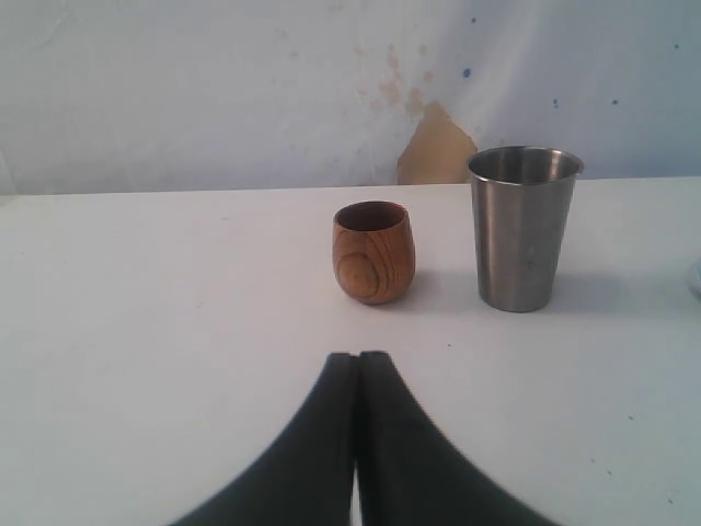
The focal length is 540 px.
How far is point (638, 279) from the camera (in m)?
0.475
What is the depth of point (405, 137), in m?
0.731
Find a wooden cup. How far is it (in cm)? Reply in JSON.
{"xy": [375, 252], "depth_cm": 42.9}
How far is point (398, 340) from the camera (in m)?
0.422
